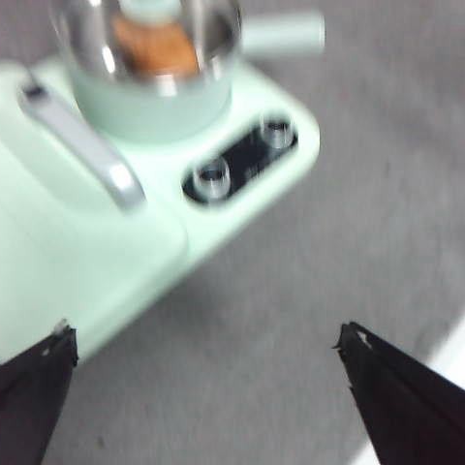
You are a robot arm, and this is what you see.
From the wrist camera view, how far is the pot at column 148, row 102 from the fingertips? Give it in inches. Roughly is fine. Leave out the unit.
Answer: 10
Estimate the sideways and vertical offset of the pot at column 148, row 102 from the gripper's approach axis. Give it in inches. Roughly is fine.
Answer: 2 left / 2 up
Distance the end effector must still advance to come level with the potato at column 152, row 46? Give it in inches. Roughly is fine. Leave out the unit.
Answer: 12
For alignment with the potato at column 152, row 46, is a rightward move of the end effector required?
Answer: no
